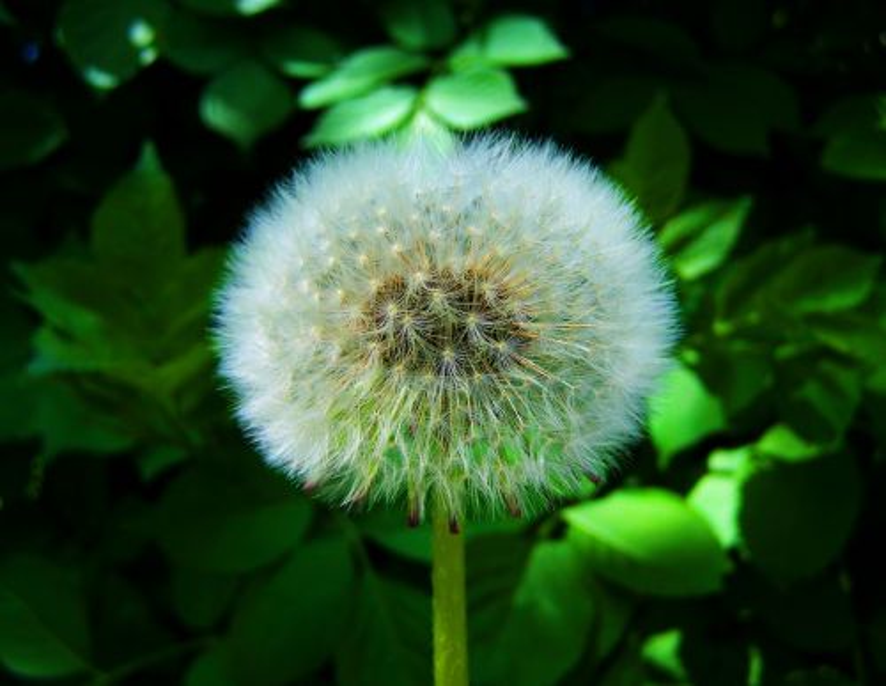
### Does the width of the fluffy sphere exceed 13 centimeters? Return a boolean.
False

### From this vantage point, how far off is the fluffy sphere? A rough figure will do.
19 centimeters

